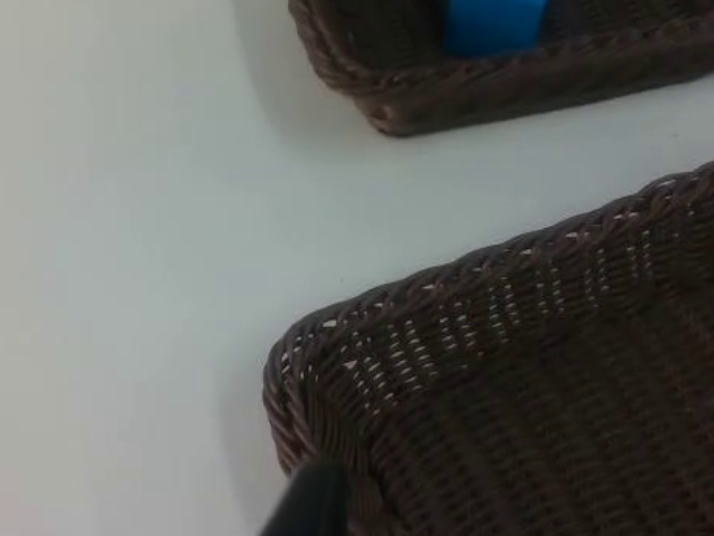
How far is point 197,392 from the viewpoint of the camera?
0.442 meters

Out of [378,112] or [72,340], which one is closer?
[72,340]

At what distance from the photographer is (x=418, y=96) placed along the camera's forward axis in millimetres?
457

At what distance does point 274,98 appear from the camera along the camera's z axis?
539 mm

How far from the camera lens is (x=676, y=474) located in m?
0.414

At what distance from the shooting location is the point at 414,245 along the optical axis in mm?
486

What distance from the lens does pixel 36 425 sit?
432 mm

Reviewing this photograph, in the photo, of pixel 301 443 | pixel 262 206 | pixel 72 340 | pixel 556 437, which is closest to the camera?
pixel 301 443

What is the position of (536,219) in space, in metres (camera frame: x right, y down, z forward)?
(0.093, -0.025, 0.495)

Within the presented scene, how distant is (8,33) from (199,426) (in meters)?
0.282

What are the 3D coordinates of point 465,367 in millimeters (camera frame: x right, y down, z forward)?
(50, 46, 434)

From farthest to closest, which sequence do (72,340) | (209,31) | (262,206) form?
1. (209,31)
2. (262,206)
3. (72,340)

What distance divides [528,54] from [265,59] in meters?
0.165

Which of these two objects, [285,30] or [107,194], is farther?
[285,30]

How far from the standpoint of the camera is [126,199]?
0.500 m

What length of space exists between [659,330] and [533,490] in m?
0.102

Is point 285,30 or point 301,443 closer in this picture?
point 301,443

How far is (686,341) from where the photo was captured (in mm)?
448

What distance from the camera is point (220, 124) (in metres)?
0.528

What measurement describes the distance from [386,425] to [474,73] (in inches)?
6.79

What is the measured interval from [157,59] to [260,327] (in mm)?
191

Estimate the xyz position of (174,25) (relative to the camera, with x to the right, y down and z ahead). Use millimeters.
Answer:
(-109, -145, 569)

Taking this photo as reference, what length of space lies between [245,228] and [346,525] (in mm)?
404
